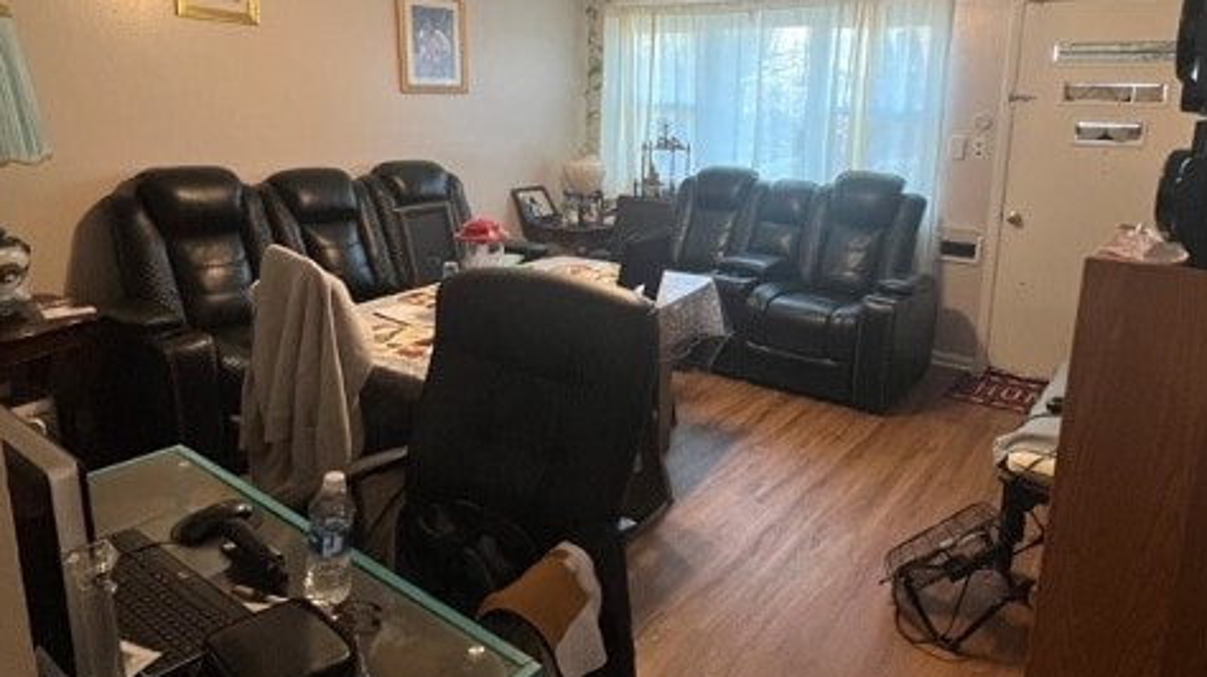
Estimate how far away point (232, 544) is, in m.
1.324
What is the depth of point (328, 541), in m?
1.274
